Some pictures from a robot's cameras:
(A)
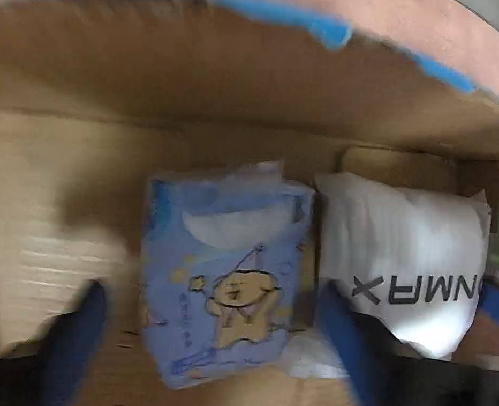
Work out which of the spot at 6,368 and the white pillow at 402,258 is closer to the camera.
the spot at 6,368
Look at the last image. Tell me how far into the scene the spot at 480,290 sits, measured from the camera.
15.3 centimetres
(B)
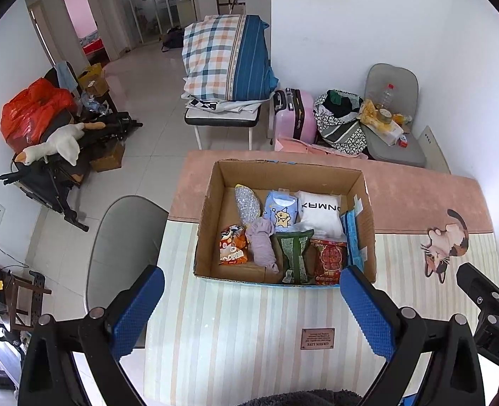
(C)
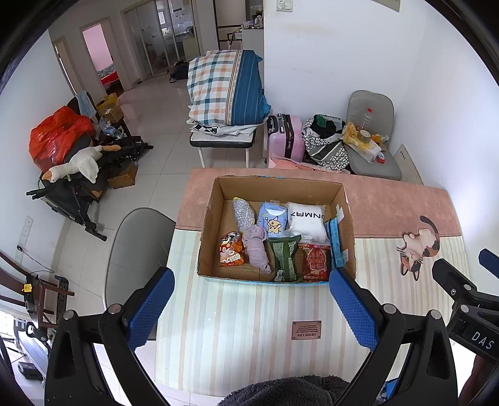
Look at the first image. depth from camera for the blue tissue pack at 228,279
13.9 centimetres
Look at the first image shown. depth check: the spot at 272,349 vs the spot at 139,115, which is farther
the spot at 272,349
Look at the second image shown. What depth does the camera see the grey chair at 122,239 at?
41.6 centimetres
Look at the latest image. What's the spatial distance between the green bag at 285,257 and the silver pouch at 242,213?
16.2 centimetres
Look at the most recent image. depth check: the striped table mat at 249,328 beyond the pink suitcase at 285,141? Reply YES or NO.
NO
